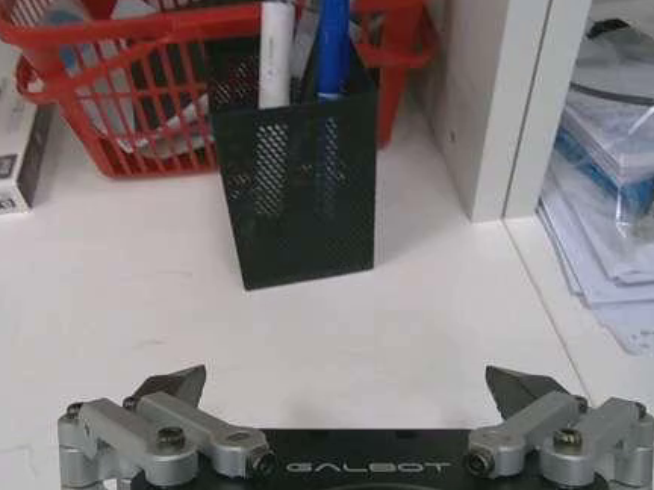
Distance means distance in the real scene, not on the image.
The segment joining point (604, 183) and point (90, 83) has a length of 11.3 inches.
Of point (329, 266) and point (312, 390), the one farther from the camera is point (329, 266).
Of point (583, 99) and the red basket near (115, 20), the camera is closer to the red basket near (115, 20).
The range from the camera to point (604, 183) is 13.1 inches.
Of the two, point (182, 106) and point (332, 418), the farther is point (182, 106).
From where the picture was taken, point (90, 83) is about 12.4 inches away.
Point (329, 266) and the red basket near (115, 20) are 6.5 inches apart.
